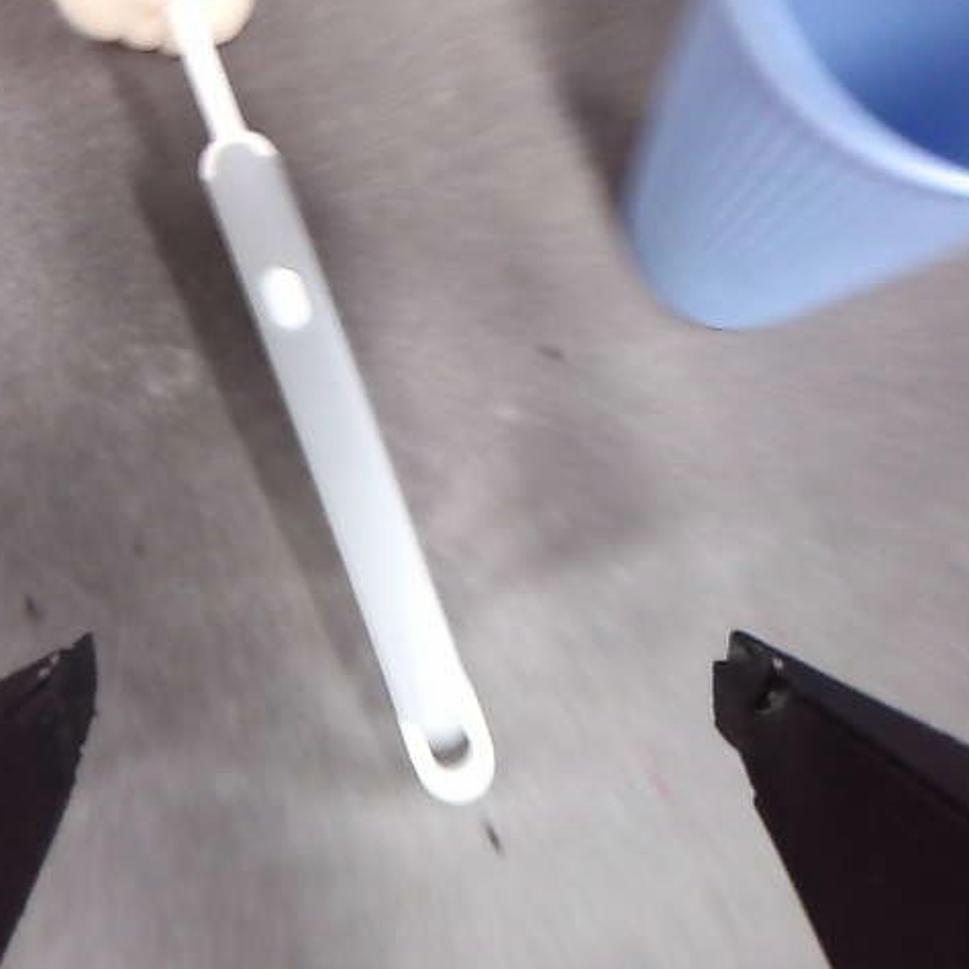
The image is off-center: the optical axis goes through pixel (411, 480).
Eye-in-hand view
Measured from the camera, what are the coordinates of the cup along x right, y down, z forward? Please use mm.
(67, -53, 152)
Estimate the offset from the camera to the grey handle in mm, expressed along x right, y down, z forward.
(-18, -5, 220)
